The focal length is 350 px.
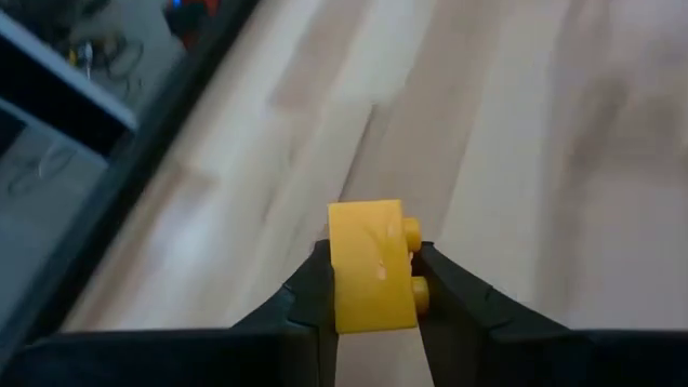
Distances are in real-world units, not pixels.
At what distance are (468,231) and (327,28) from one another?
6.75 inches

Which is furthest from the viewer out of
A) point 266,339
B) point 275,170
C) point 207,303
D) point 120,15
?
point 120,15

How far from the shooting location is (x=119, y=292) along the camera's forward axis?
19.9cm

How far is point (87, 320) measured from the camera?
0.646 ft

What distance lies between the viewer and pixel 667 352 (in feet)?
0.115

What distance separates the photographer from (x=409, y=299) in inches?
3.40

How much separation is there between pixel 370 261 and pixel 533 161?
0.114 meters

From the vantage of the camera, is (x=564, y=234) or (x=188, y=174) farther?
(x=188, y=174)

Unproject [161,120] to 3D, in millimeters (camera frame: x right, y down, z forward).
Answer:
(-120, -48, 231)

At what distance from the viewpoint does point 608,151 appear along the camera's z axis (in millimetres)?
154

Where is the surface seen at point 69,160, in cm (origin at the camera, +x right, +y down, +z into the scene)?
(-129.5, -15.6, 165.0)

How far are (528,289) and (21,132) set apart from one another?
8.295ft

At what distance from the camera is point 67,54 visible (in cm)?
209.0

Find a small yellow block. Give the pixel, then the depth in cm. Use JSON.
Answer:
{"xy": [370, 267], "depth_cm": 8.9}

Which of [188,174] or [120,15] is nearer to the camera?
[188,174]

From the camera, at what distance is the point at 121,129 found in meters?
0.968

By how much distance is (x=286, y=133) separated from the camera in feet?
0.700

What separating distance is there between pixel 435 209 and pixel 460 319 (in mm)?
102
